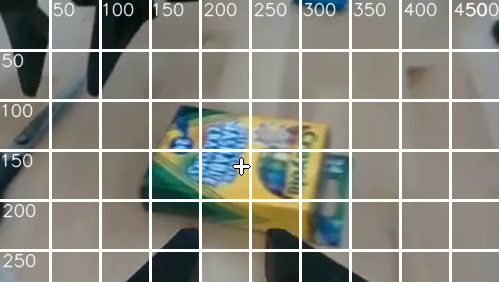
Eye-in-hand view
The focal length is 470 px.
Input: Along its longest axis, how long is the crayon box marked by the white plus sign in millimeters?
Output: 119 mm
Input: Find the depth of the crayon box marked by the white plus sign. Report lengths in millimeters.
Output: 269 mm
